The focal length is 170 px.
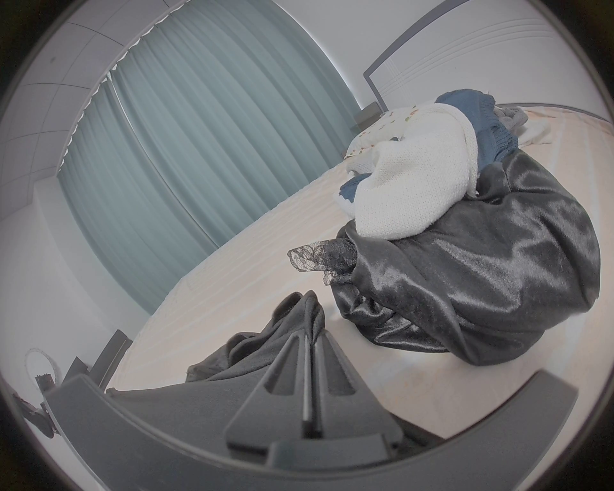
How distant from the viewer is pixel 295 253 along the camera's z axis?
0.439 feet

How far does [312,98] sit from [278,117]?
33.1 cm

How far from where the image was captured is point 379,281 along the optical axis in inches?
3.73

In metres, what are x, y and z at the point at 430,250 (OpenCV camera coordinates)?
(0.084, 0.003, 0.096)

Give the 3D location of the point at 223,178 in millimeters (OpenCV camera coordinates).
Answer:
(-676, -539, 1199)

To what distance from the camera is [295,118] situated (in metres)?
1.103

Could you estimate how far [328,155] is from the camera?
1276mm

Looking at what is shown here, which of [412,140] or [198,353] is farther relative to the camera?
[198,353]

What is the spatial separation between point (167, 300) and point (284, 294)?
104.3cm

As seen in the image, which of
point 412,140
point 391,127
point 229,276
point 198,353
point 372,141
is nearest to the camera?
point 412,140

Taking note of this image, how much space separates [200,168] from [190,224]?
505 millimetres

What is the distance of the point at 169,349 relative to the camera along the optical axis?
0.277 metres

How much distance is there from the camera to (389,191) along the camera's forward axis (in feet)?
0.401

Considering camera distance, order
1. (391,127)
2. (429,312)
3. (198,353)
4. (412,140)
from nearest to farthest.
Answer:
(429,312)
(412,140)
(198,353)
(391,127)

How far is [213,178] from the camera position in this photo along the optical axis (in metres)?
1.184

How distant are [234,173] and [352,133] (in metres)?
1.056

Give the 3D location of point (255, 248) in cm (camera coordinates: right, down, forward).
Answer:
(-15.8, 1.0, 49.8)

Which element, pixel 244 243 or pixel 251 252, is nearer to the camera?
pixel 251 252

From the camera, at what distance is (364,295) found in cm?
10.7

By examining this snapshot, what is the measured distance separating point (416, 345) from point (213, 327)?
30.3cm

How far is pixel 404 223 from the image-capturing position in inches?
4.33

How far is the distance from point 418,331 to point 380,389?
0.044 meters

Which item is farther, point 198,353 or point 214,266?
point 214,266
